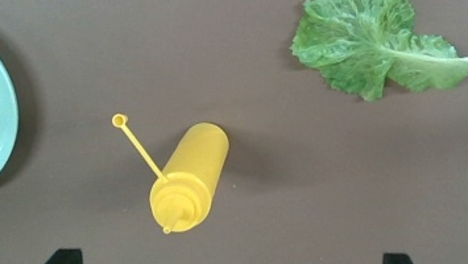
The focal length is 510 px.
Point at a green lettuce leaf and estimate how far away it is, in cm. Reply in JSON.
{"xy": [356, 37], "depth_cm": 48.5}
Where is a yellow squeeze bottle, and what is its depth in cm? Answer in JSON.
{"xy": [186, 182], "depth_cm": 38.6}
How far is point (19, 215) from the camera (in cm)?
55.3
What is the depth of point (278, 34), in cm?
50.5
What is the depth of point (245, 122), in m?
0.524
